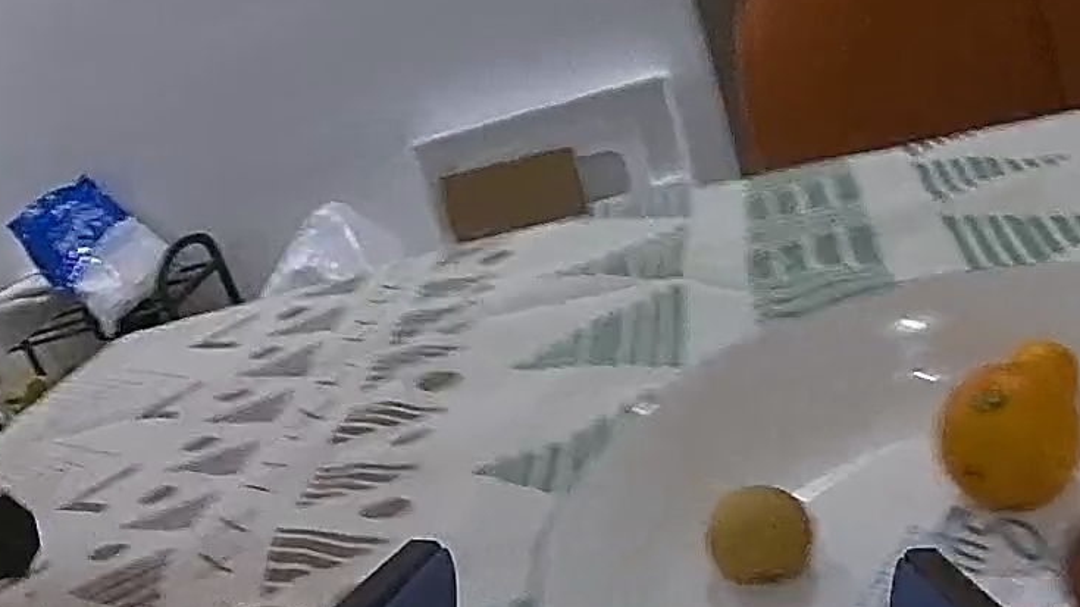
the small fruit seen at (763, 537) camera range ... 11.0 inches
breadth of the small fruit seen at (763, 537) ... 1.1 inches
